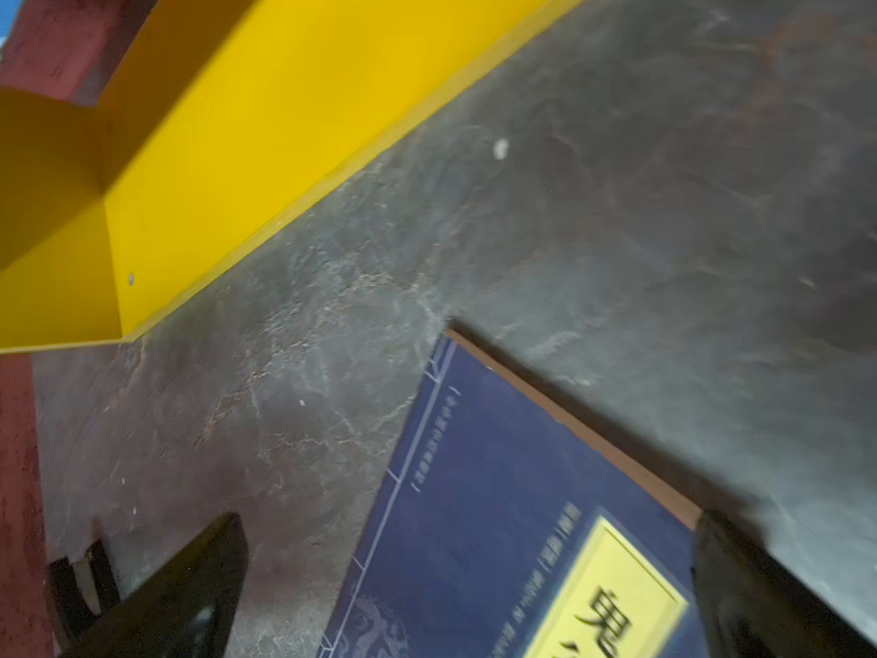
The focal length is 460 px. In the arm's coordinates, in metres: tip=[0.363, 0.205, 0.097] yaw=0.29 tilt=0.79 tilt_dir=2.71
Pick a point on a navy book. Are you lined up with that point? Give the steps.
Navy book: pixel (518, 583)
Going straight down, the gripper lands at: (592, 444)
Offset right in the picture: about -0.028 m
Offset up in the picture: about -0.052 m
Picture right, in the arm's axes = (cos(yaw), sin(yaw)) = (cos(0.29), sin(0.29)) = (0.958, 0.286)
Picture up, in the arm's axes = (-sin(yaw), cos(yaw)) = (-0.286, 0.958)
Move = offset right * picture right + offset up * picture up = -0.028 * (0.958, 0.286) + (-0.052) * (-0.286, 0.958) = (-0.012, -0.058) m
Target = tip + move = (0.363, 0.205) + (-0.012, -0.058) = (0.351, 0.147) m
Distance to move = sqrt((-0.012)^2 + (-0.058)^2) = 0.059 m
Lined up (within 0.02 m)? 0.059 >= 0.02, so no
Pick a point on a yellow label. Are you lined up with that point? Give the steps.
Yellow label: pixel (617, 611)
Going straight down, the gripper lands at: (592, 444)
Offset right in the picture: about 0.009 m
Offset up in the picture: about -0.046 m
Picture right, in the arm's axes = (cos(yaw), sin(yaw)) = (cos(0.29), sin(0.29)) = (0.958, 0.286)
Picture up, in the arm's axes = (-sin(yaw), cos(yaw)) = (-0.286, 0.958)
Move = offset right * picture right + offset up * picture up = 0.009 * (0.958, 0.286) + (-0.046) * (-0.286, 0.958) = (0.022, -0.041) m
Target = tip + move = (0.363, 0.205) + (0.022, -0.041) = (0.385, 0.164) m
Distance to move = sqrt(0.022^2 + (-0.041)^2) = 0.047 m
Lined up (within 0.02 m)? 0.047 >= 0.02, so no
